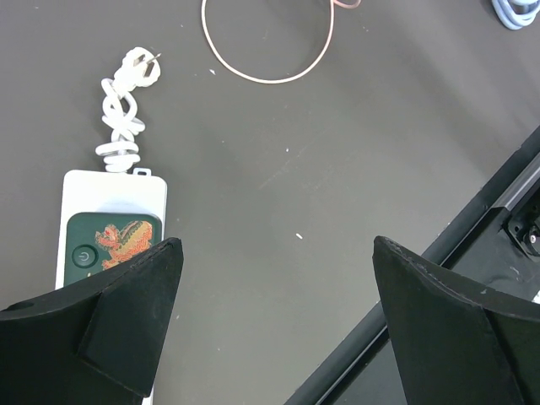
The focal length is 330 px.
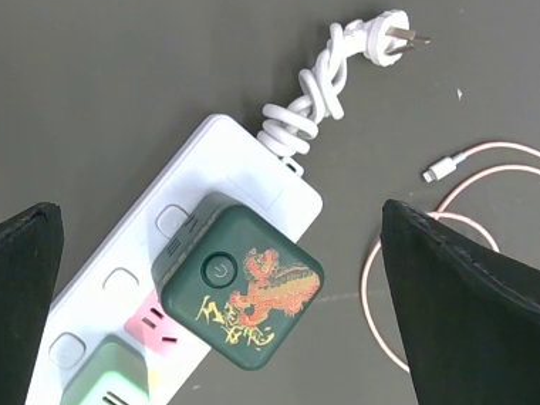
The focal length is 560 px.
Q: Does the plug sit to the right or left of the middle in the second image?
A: Right.
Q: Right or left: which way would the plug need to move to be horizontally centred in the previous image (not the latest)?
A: Right.
